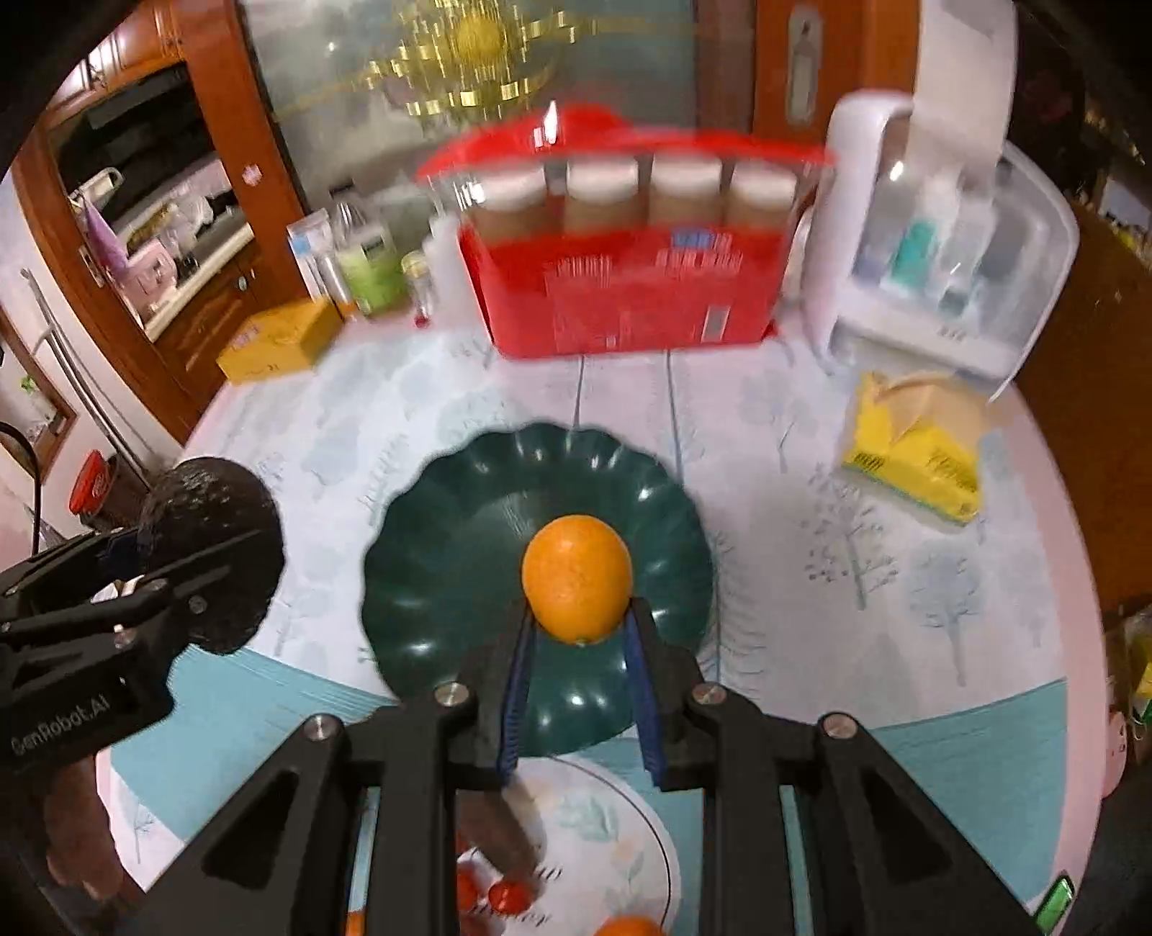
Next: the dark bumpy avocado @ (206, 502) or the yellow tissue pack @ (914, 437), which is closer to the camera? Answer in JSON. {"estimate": "dark bumpy avocado"}
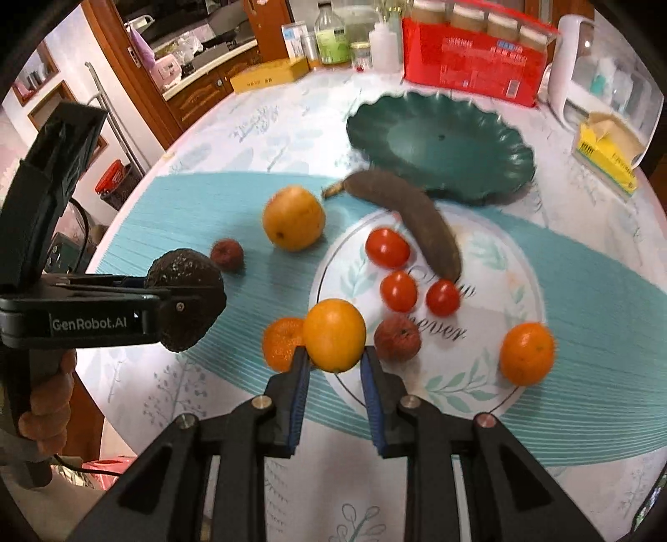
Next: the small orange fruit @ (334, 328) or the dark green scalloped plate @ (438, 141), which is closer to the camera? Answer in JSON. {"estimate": "small orange fruit"}
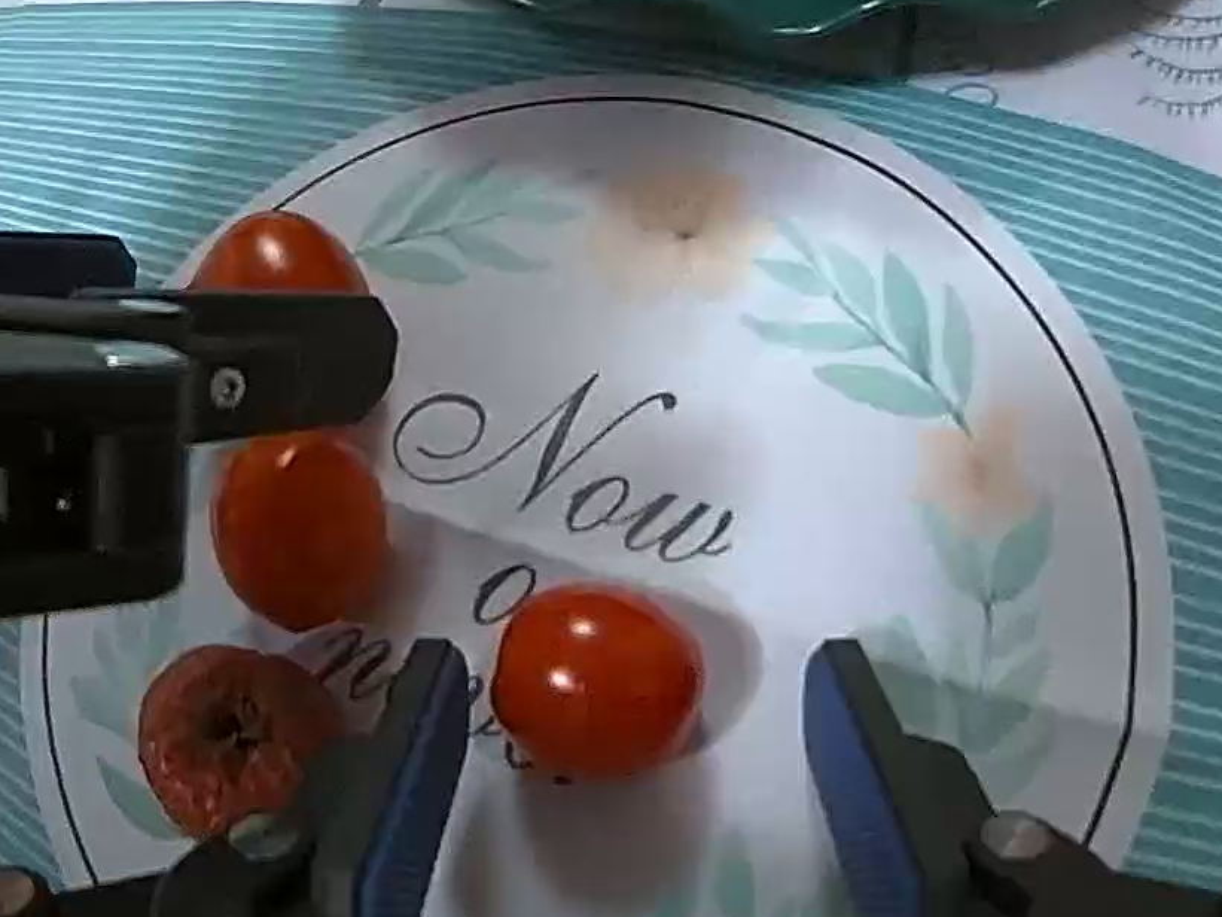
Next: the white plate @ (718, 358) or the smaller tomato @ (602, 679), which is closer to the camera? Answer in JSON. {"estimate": "smaller tomato"}
